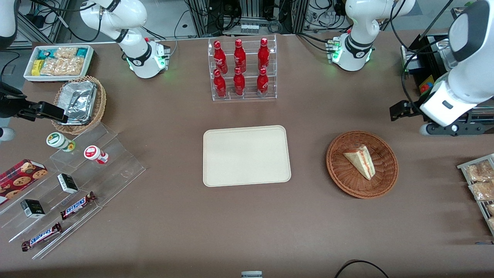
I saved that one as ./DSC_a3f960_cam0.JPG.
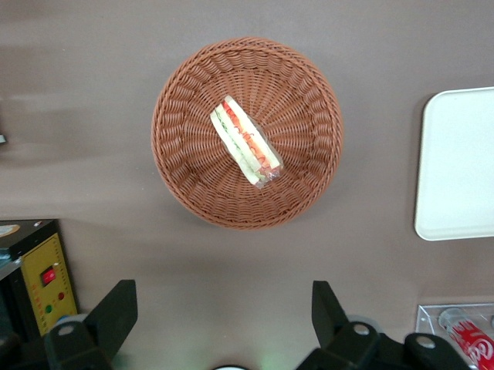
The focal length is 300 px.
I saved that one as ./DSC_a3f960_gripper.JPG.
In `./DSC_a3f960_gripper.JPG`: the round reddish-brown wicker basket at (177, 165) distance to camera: 494 mm
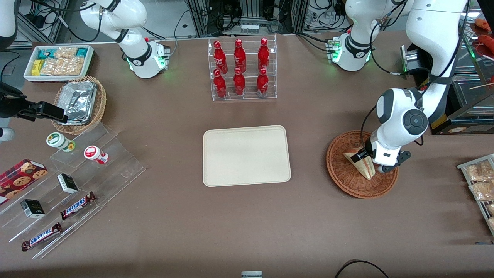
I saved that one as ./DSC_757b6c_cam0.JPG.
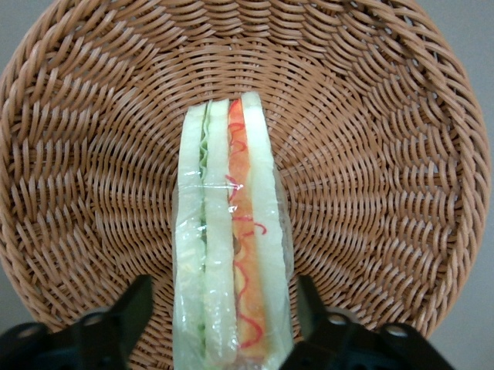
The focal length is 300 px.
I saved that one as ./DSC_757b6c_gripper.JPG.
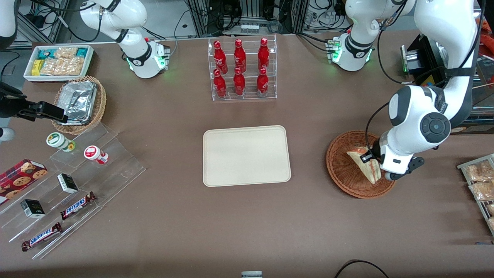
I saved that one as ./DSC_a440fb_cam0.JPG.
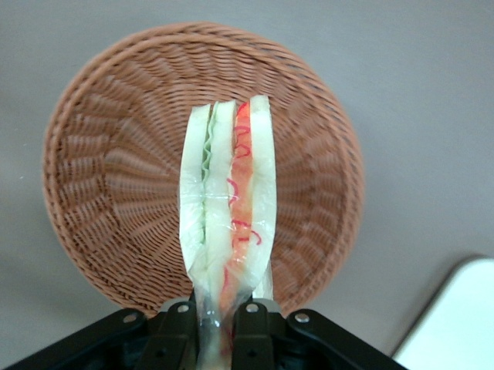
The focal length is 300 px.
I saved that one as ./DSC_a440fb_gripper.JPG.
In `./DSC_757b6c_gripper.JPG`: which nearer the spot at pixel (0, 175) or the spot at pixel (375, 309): The spot at pixel (0, 175)
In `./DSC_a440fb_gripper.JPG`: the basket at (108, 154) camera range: 307 mm
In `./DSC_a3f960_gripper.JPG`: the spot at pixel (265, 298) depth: 604 mm
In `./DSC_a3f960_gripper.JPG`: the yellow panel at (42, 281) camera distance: 505 mm
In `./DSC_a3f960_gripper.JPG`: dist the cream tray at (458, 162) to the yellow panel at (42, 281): 742 mm
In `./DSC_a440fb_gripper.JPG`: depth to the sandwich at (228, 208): 140 mm
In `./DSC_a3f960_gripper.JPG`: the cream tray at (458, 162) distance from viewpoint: 514 mm
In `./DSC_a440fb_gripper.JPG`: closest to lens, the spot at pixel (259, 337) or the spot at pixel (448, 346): The spot at pixel (259, 337)
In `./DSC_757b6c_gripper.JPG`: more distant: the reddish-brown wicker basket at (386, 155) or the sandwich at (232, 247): The reddish-brown wicker basket
